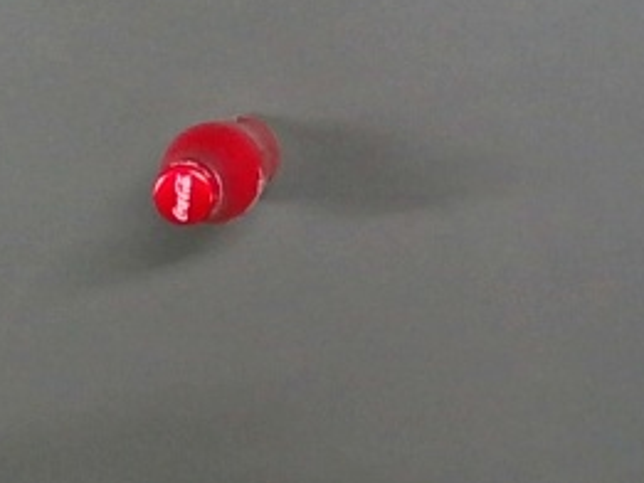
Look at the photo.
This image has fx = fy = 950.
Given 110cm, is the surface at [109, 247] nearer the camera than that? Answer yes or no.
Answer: yes
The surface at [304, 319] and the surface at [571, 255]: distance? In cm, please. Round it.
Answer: Estimated: 18cm.
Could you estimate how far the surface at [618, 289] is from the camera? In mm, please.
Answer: It's roughly 616mm from the lens.
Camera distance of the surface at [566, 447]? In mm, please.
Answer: Approximately 634mm.
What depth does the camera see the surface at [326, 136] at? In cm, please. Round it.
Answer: Its depth is about 60cm.
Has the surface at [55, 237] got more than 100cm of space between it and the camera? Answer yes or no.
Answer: no
